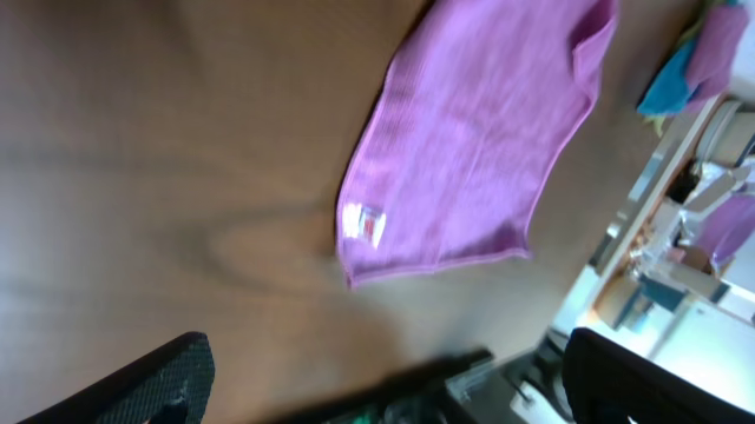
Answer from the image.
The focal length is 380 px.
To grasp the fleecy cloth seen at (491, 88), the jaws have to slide right.
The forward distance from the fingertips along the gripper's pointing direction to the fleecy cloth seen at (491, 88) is 9.9in.
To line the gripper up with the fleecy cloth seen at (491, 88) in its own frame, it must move 1.0in up.
